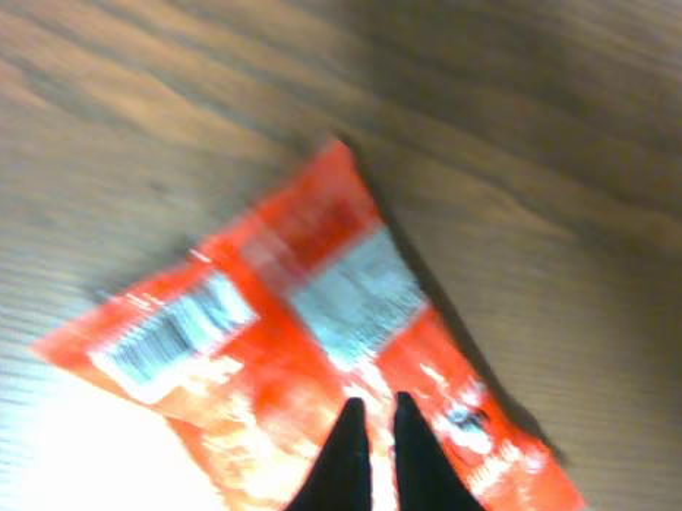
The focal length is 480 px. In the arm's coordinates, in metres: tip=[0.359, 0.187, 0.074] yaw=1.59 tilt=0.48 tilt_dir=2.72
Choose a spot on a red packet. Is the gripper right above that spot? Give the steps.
Red packet: at (290, 324)
Spot straight below the gripper: (332, 376)
Offset right in the image: about -0.013 m
Offset up in the image: about 0.016 m
Image right, in the arm's axes = (cos(yaw), sin(yaw)) = (cos(1.59), sin(1.59)) = (-0.019, 1.000)
Image up, in the arm's axes = (-sin(yaw), cos(yaw)) = (-1.000, -0.019)
Move = offset right * image right + offset up * image up = -0.013 * (-0.019, 1.000) + 0.016 * (-1.000, -0.019) = (-0.016, -0.013) m
Goal = tip + move = (0.359, 0.187) + (-0.016, -0.013) = (0.343, 0.174) m
Length of the move = sqrt((-0.016)^2 + (-0.013)^2) = 0.021 m
Lined up (within 0.02 m)? 0.021 >= 0.02, so no
